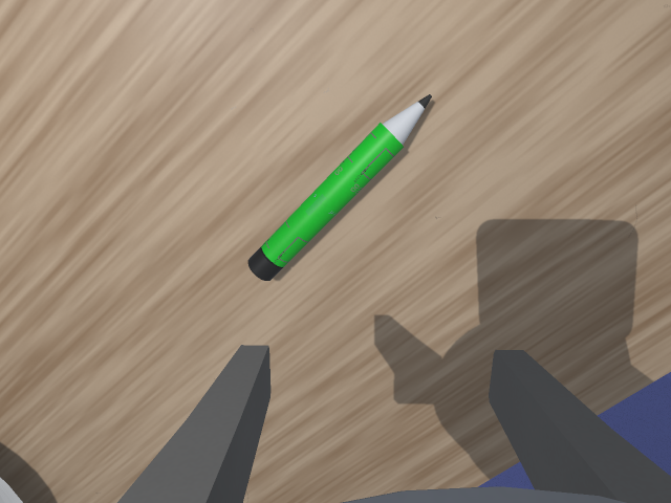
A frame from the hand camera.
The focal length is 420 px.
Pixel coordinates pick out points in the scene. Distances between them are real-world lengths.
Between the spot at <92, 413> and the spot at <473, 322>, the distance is 22 centimeters.
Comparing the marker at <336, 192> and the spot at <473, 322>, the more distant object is the spot at <473, 322>.
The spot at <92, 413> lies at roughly 24 centimeters from the camera.
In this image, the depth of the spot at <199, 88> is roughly 18 centimeters.
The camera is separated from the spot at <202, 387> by 24 centimeters.
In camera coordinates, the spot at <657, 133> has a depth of 19 centimeters.
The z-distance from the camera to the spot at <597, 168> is 19 centimeters.
